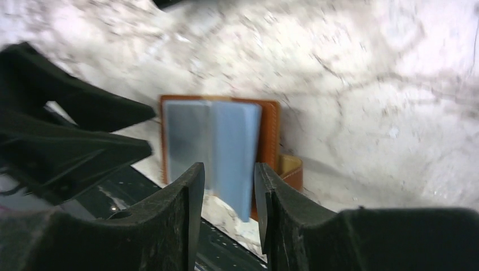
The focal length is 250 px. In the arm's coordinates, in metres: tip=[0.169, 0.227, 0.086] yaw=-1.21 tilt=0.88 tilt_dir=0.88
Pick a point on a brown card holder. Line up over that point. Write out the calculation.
Brown card holder: pixel (286, 164)
Where the gripper would land: (262, 153)
Gap right in the image ≈ 0.013 m
Gap up in the image ≈ -0.010 m
Image right, in the arm's axes = (cos(yaw), sin(yaw)) = (cos(-1.21), sin(-1.21)) = (0.353, -0.936)
Image up, in the arm's axes = (-sin(yaw), cos(yaw)) = (0.936, 0.353)
Move = gap right · image right + gap up · image up = 0.013 · (0.353, -0.936) + (-0.010) · (0.936, 0.353) = (-0.005, -0.016) m
Goal = tip + move = (0.169, 0.227) + (-0.005, -0.016) = (0.164, 0.211) m
Distance to move = √((-0.005)² + (-0.016)²) = 0.017 m
Lined up to begin with (within 0.02 m)? 0.017 < 0.02, so yes
